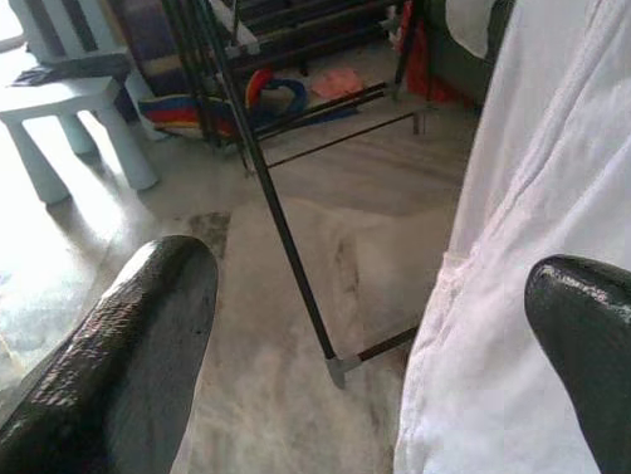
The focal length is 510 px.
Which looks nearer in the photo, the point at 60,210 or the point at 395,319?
the point at 395,319

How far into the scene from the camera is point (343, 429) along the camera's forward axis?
0.795 m

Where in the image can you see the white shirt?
(595, 198)

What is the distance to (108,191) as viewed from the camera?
4.370 ft

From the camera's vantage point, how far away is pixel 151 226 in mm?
1205

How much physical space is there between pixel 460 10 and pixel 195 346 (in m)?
1.069

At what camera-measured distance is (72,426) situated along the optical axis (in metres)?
0.057

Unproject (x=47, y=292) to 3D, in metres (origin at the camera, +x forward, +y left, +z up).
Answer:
(1.119, 0.571, -0.119)

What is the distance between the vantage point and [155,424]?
0.237 ft

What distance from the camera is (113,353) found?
0.211 ft

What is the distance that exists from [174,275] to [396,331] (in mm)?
854

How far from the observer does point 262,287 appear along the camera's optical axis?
1011 mm

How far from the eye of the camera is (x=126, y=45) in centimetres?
128.6

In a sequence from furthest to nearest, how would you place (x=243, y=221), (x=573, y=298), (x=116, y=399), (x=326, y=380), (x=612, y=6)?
(x=243, y=221), (x=326, y=380), (x=612, y=6), (x=573, y=298), (x=116, y=399)

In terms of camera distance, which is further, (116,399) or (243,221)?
(243,221)

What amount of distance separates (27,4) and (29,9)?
0.011 meters

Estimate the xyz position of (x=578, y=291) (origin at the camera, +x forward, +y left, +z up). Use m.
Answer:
(0.083, -0.045, -0.009)

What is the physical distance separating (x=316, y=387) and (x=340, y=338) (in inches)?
4.07
